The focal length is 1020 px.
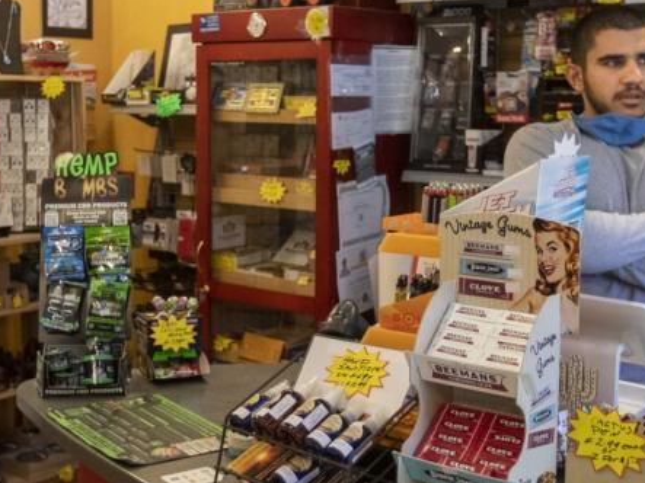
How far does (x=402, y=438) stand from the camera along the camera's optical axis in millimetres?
1753

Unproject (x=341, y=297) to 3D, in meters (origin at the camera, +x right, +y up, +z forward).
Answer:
(0.08, -0.24, 4.37)

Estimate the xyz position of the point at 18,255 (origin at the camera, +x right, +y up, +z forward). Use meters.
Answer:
(-1.53, -0.07, 5.17)

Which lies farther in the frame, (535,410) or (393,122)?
(393,122)

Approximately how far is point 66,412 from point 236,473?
2.86 feet

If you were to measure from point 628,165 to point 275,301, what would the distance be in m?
2.13

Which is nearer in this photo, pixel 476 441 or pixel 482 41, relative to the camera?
pixel 476 441

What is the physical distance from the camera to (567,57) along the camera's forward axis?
3.93 meters

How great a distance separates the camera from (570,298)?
159 cm

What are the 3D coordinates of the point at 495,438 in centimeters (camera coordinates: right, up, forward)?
(26, -30, 154)

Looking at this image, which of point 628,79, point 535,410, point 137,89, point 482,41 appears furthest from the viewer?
point 137,89

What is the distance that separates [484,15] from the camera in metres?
4.27

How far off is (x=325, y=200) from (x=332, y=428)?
8.34 feet

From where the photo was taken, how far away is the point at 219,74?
4.72 meters

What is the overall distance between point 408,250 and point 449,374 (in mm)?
586

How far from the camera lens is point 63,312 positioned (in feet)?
9.24

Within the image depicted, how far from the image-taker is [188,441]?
236 cm

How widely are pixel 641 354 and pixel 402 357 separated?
432 mm

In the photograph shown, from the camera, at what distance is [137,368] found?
300 cm

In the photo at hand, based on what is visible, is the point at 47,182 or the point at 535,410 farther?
the point at 47,182

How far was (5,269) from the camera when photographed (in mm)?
4734

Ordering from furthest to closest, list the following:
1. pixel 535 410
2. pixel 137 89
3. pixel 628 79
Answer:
pixel 137 89
pixel 628 79
pixel 535 410

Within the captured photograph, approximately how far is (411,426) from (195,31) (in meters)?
3.18
